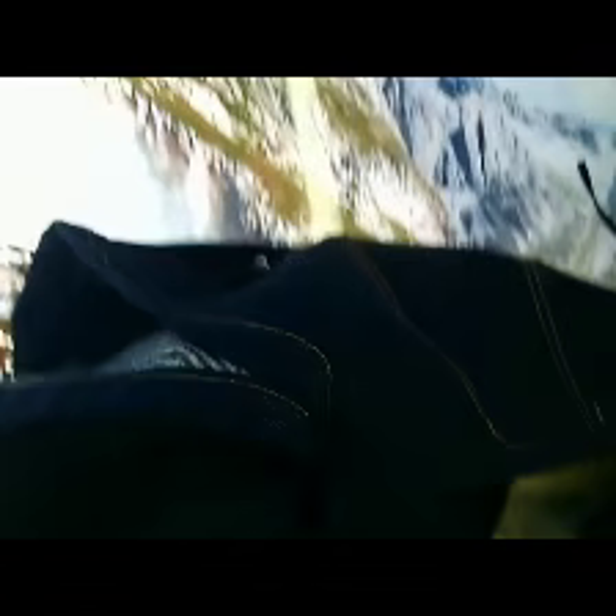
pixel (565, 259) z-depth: 64.8cm.
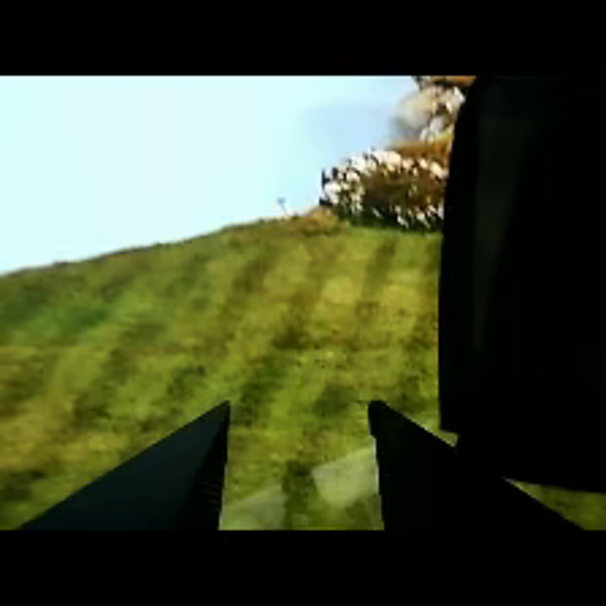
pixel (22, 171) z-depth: 37.2cm.
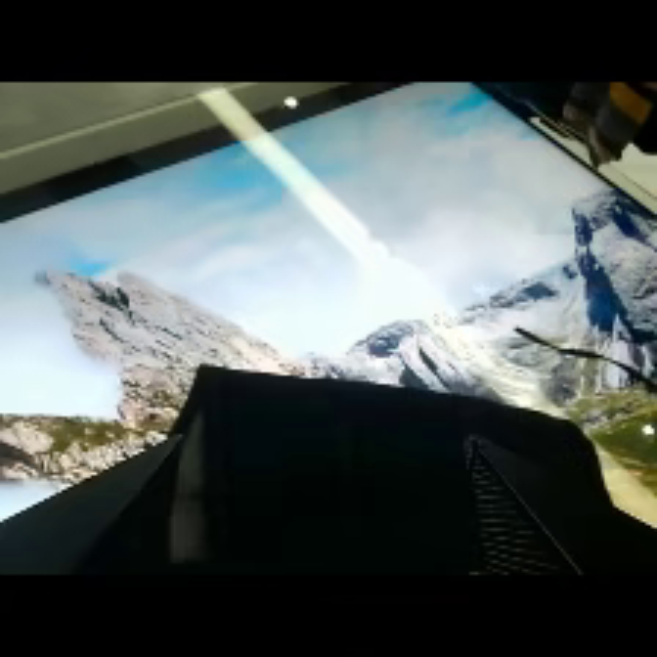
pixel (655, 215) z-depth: 99.6cm.
